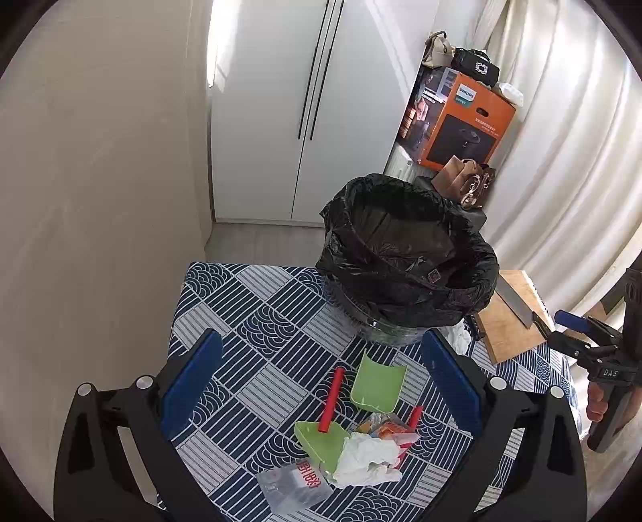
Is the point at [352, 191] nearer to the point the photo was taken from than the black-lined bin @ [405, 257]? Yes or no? Yes.
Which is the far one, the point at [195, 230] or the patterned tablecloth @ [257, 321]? I'd go with the point at [195, 230].
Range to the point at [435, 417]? Close to 31.1 cm.
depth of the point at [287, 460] The camera is 24.4 cm from the point at [287, 460].
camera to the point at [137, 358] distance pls It's 48.4 cm away.
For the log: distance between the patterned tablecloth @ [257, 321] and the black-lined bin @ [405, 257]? Straight line: 30.7 cm.
